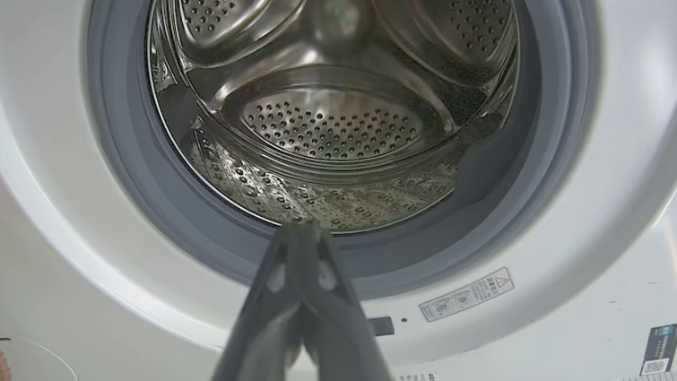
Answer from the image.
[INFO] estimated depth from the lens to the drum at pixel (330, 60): 678 mm
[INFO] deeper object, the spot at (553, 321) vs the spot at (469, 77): The spot at (469, 77)
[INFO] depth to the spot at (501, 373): 415 mm
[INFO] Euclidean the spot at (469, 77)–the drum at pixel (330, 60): 211 mm
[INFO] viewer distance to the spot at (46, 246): 360 mm
